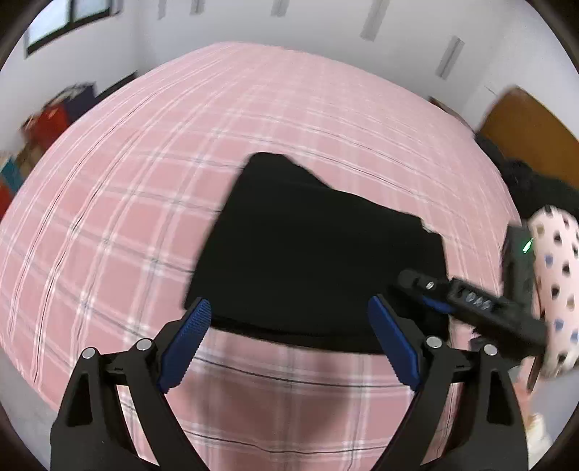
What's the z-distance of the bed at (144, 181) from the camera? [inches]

11.9

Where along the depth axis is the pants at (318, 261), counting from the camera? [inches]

11.3

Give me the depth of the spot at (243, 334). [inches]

8.8

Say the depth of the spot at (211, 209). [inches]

11.8

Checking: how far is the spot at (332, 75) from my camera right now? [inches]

31.9

